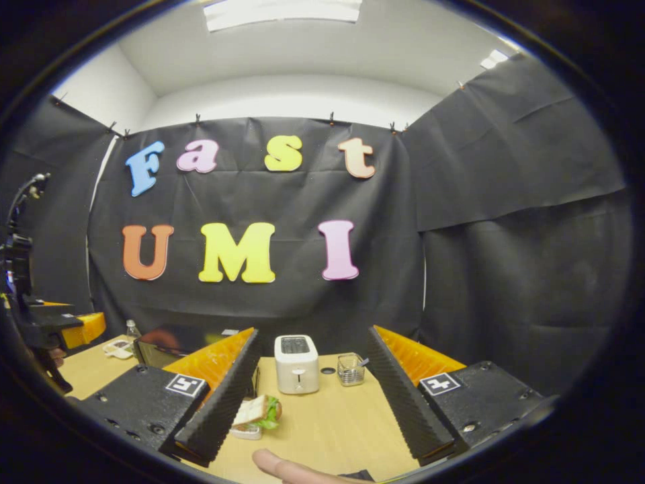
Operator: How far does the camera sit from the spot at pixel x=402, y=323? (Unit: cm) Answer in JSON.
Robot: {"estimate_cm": 105.0}
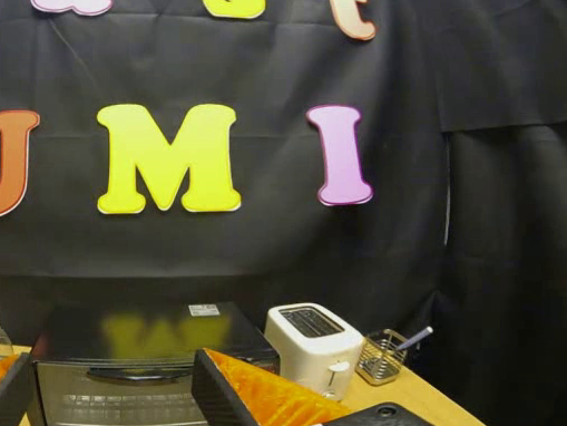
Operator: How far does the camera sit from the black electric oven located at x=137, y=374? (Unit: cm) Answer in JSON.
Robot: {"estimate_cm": 34.0}
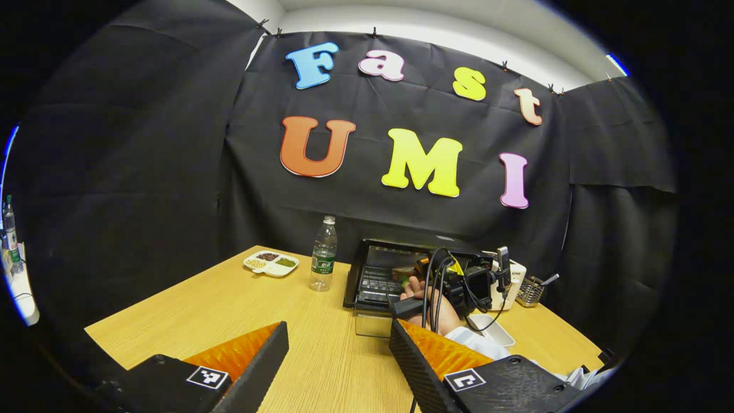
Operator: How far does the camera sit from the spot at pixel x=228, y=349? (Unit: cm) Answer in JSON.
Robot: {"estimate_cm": 8.0}
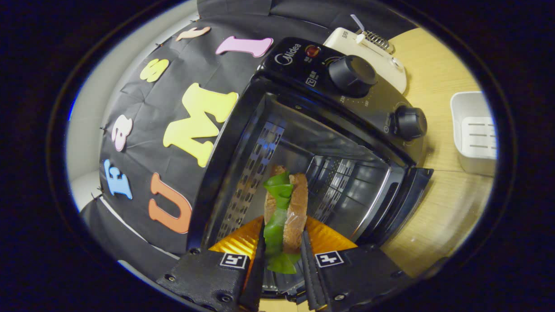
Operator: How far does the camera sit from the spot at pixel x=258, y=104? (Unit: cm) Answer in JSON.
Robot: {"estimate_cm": 9.5}
